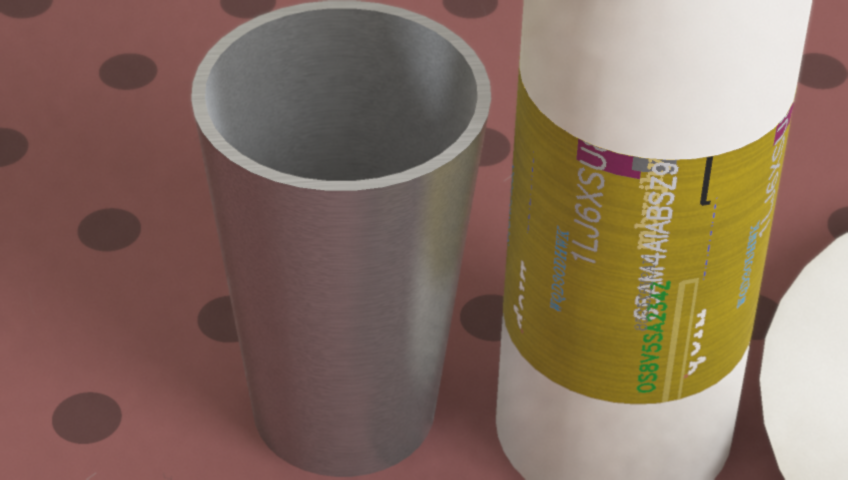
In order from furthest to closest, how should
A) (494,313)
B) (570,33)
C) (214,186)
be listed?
(494,313) > (214,186) > (570,33)

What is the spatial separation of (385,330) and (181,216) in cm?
12.6

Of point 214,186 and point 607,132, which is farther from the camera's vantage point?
point 214,186

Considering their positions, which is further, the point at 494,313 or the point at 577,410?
the point at 494,313

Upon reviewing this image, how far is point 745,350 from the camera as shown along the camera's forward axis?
49.9cm

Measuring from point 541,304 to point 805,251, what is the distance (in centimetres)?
13.2

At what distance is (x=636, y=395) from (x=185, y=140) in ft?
0.61

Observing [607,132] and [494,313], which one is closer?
[607,132]

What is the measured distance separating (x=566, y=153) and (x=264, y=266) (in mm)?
74

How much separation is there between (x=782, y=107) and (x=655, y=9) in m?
0.04

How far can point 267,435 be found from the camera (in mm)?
524

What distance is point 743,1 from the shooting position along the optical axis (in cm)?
41.7

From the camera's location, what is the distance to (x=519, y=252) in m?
0.48

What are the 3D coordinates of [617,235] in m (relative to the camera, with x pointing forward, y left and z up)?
(0.452, -0.041, 0.001)

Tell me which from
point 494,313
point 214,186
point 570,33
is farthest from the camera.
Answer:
point 494,313

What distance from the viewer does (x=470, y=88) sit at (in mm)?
475

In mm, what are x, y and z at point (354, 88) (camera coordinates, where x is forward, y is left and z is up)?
(502, 17, 36)

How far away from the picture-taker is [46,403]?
53.7cm

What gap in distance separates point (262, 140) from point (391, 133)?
1.23 inches

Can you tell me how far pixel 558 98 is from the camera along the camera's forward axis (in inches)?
17.26

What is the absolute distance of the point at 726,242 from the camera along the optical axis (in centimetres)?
45.8

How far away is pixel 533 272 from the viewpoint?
0.48 metres

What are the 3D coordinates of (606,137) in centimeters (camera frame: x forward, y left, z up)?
(43.6, -3.8, 2.1)
